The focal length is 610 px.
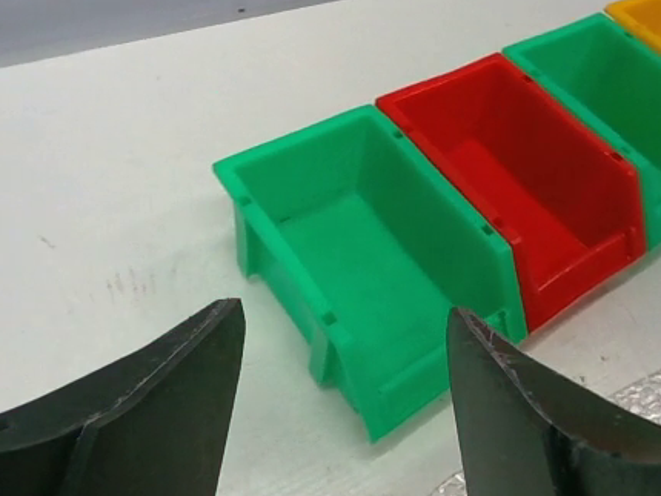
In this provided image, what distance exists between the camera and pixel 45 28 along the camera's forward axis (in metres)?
0.549

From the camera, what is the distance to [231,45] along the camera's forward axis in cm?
54.9

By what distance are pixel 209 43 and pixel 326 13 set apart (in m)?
0.121

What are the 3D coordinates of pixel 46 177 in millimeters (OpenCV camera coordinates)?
(-205, -51, 448)

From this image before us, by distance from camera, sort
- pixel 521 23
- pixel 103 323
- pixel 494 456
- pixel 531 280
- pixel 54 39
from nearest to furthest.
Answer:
pixel 494 456
pixel 531 280
pixel 103 323
pixel 54 39
pixel 521 23

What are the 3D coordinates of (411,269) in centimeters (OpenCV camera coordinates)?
(5.7, 1.5, 42.5)

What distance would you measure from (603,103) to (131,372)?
52.5 cm

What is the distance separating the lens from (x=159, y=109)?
496mm

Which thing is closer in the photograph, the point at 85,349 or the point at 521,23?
the point at 85,349

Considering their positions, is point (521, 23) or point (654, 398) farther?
point (521, 23)

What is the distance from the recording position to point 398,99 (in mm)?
408

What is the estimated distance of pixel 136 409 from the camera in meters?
0.085

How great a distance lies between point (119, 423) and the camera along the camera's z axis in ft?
0.261

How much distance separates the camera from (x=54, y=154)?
0.460 metres

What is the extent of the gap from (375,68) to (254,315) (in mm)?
273

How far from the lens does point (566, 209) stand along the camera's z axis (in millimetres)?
448

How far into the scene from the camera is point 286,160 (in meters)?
0.388

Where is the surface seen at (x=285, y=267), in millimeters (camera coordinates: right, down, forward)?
(-24, 11, 328)

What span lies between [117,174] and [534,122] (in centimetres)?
31.1

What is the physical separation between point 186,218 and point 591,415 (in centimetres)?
38.6

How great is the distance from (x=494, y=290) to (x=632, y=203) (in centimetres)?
12.4

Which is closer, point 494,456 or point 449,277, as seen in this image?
point 494,456

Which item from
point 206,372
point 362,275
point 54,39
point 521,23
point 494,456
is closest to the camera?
point 494,456
